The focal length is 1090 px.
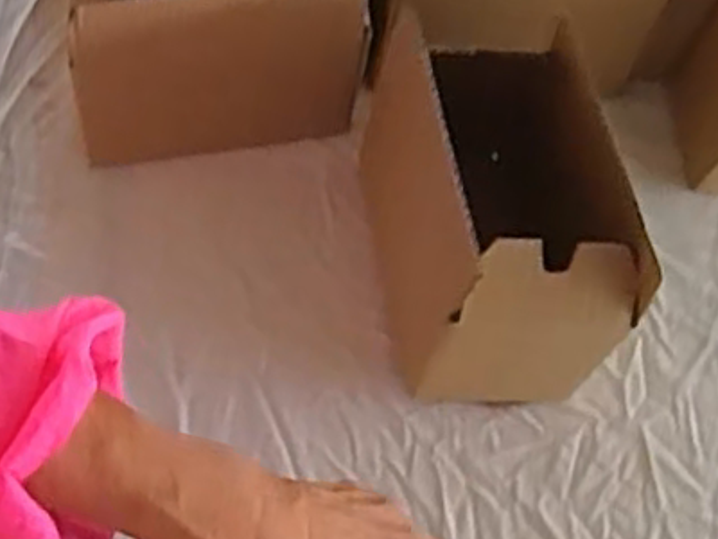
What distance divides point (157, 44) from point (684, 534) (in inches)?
16.24

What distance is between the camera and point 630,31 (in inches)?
27.76

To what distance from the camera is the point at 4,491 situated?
346 millimetres

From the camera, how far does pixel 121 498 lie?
1.242 feet

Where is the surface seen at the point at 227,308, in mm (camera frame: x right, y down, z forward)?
(-84, 23, 680)

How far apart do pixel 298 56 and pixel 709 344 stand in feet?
1.039

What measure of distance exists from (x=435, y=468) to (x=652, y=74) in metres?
0.354

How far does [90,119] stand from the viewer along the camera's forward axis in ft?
2.183

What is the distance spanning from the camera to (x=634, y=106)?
796 millimetres

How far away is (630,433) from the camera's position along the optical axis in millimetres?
672

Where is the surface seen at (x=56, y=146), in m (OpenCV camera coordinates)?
(-0.205, -0.084, 0.720)

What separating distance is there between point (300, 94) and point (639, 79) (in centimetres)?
27.3

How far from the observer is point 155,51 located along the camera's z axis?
0.615 meters

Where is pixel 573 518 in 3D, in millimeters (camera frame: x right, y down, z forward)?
(122, 141, 647)

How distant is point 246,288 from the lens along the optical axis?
0.688 meters

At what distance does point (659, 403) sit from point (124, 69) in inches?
14.96

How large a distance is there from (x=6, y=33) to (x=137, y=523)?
506 millimetres

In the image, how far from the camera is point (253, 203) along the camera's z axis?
0.715 metres
